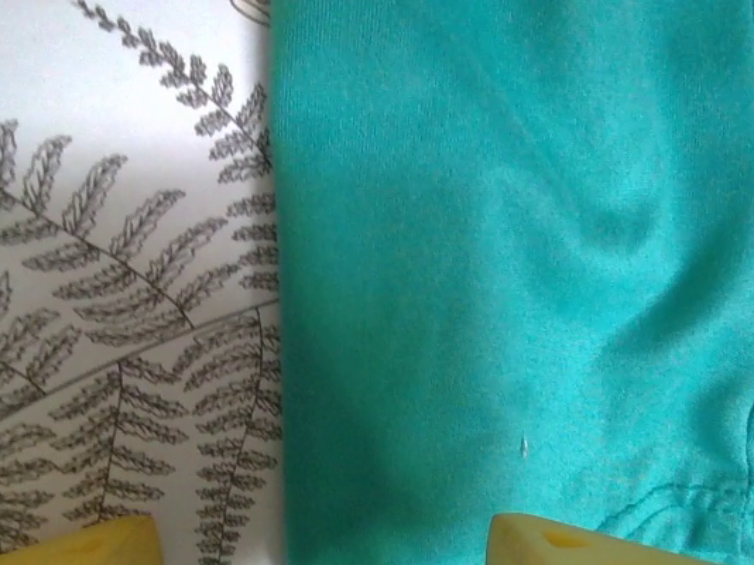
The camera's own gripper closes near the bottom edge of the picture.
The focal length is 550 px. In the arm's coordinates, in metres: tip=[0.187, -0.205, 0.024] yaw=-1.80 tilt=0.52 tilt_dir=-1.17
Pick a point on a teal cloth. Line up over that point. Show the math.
Teal cloth: at (518, 180)
Where the gripper would land: (305, 518)
Error right in the image ≈ 0.041 m
Error up in the image ≈ 0.061 m
Image right, in the arm's axes = (cos(yaw), sin(yaw)) = (cos(-1.80), sin(-1.80)) = (-0.227, -0.974)
Image up, in the arm's axes = (-sin(yaw), cos(yaw)) = (0.974, -0.227)
Move = error right * image right + error up * image up = 0.041 * (-0.227, -0.974) + 0.061 * (0.974, -0.227) = (0.050, -0.054) m
New position = tip + move = (0.187, -0.205) + (0.050, -0.054) = (0.237, -0.259) m
Distance to move = sqrt(0.050^2 + (-0.054)^2) = 0.074 m
Lined up already (within 0.02 m)? 0.074 >= 0.02, so no
